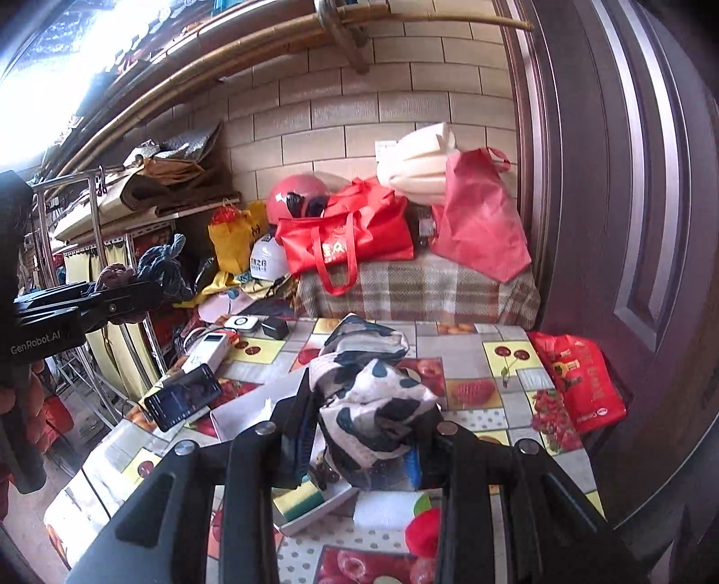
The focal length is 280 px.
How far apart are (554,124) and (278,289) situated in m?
1.03

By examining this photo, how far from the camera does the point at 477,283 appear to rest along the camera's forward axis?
0.69m

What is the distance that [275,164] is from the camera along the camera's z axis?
1.03 metres

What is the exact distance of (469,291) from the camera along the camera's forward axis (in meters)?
0.71

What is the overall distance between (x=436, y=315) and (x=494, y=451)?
2.430 feet

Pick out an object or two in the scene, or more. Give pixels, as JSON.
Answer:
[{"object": "bunched spotted cloth", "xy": [368, 404]}]

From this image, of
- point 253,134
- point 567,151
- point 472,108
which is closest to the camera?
point 567,151

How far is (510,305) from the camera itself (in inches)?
26.63

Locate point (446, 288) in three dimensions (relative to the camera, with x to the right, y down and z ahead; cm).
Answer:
(24.9, -4.3, 74.3)

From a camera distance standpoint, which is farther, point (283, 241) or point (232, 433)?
point (283, 241)

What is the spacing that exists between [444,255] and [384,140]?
0.52 metres

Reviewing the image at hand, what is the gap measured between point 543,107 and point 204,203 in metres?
1.19

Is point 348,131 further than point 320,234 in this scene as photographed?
Yes

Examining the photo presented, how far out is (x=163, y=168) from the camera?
0.72 meters

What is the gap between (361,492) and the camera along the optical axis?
0.983 ft

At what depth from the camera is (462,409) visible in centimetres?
43.4

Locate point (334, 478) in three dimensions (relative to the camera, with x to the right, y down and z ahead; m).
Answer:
(-0.030, 0.238, 0.323)

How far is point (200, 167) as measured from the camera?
35.86 inches
